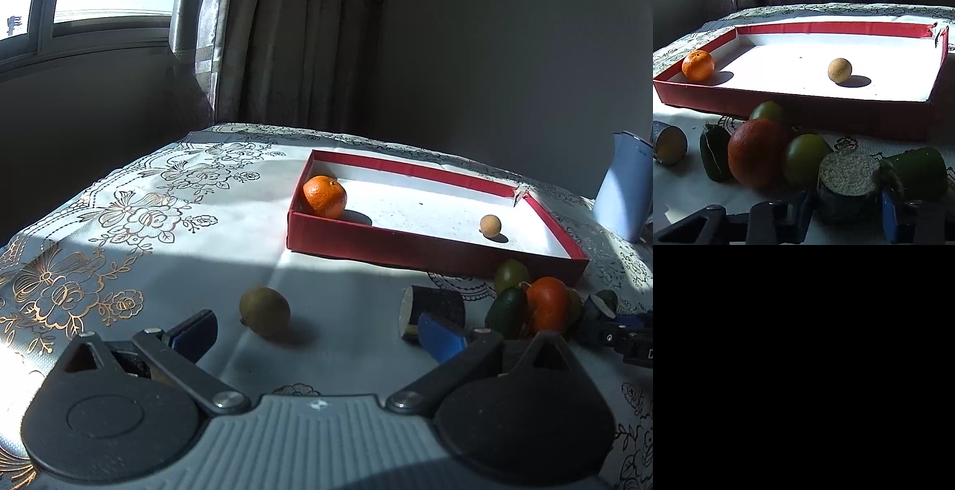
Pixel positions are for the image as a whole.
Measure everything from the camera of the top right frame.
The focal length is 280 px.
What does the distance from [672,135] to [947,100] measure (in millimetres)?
246

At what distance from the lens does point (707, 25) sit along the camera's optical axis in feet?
2.198

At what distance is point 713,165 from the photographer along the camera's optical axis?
19.6 centimetres

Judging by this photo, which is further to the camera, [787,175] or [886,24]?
[886,24]

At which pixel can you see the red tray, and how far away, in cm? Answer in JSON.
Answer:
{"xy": [810, 104], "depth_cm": 21.5}

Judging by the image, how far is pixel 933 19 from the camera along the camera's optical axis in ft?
1.455

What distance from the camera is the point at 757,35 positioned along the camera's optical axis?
42.8 centimetres

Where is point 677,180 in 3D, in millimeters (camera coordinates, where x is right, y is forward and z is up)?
(-104, 209, -46)

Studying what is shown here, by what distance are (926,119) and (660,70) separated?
1.435ft

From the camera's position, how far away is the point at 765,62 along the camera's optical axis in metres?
0.369

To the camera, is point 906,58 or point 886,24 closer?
point 906,58

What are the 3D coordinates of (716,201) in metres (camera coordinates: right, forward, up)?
(-0.062, 0.185, -0.054)

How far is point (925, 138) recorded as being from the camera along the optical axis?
0.194 metres

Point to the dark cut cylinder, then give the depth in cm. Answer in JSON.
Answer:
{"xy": [848, 191], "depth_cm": 13.6}

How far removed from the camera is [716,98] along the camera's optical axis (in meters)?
0.267

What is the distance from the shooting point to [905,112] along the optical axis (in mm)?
187

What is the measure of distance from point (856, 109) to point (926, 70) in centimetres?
13.1

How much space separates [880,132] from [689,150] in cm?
16.6

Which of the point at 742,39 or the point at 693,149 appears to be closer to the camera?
the point at 693,149
